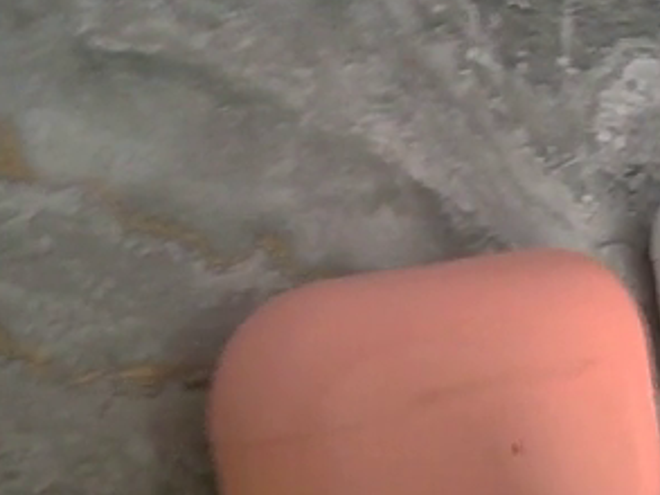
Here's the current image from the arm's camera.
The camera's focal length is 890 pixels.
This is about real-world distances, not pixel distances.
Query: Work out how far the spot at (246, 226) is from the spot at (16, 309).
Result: approximately 28 mm
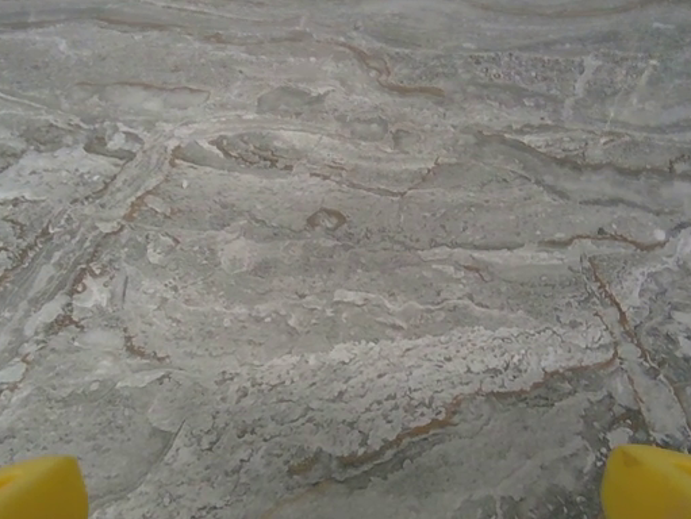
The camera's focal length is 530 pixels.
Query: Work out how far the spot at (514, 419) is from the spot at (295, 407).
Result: approximately 65 mm
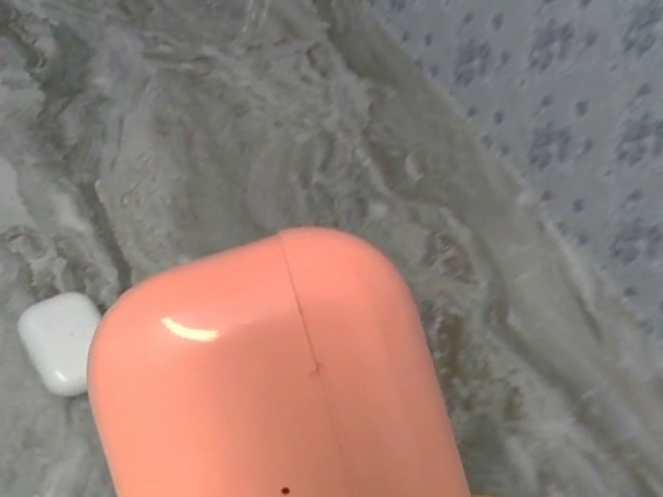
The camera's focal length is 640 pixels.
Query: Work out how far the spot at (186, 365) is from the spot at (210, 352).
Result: approximately 3 mm
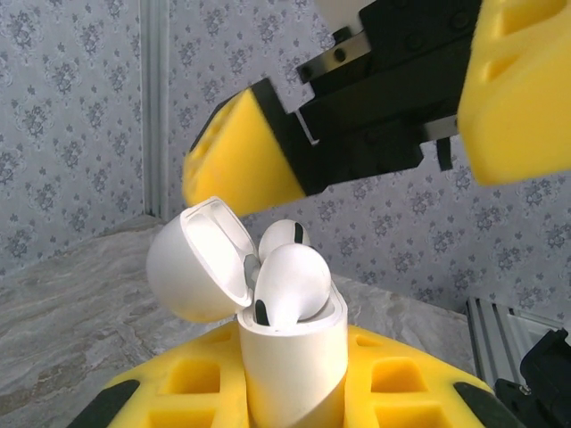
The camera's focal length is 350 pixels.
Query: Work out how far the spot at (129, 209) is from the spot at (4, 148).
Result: approximately 302 mm
